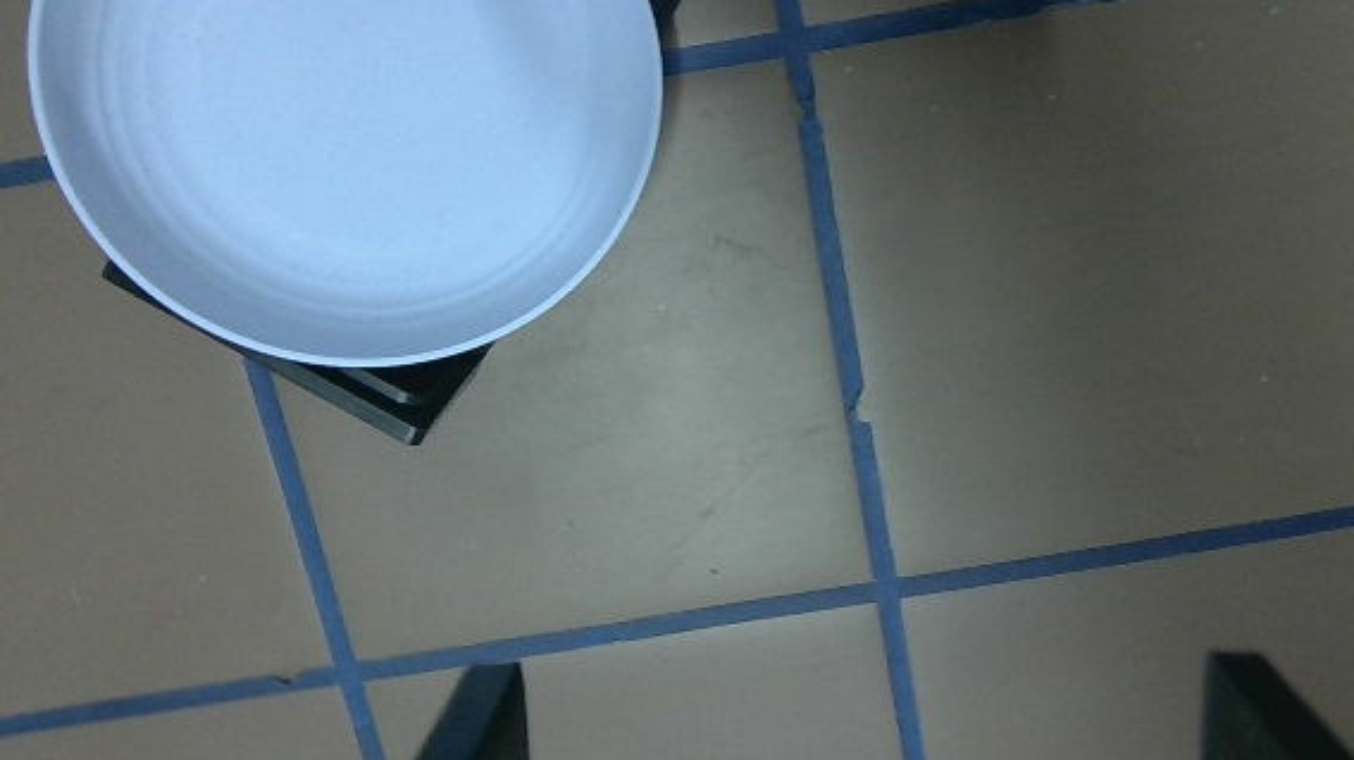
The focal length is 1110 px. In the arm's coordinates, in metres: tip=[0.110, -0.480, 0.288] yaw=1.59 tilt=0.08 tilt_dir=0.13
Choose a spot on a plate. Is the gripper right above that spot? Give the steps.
Plate: pixel (346, 70)
Spot straight below the gripper: (797, 289)
Offset right in the picture ~ -0.162 m
Offset up in the picture ~ 0.093 m
Picture right, in the arm's axes = (cos(yaw), sin(yaw)) = (cos(1.59), sin(1.59)) = (-0.019, 1.000)
Picture up, in the arm's axes = (-sin(yaw), cos(yaw)) = (-1.000, -0.019)
Move = offset right * picture right + offset up * picture up = -0.162 * (-0.019, 1.000) + 0.093 * (-1.000, -0.019) = (-0.090, -0.164) m
New position = tip + move = (0.110, -0.480) + (-0.090, -0.164) = (0.020, -0.644) m
Length of the move = sqrt((-0.090)**2 + (-0.164)**2) = 0.187 m
Lined up (within 0.02 m)? 0.187 >= 0.02, so no
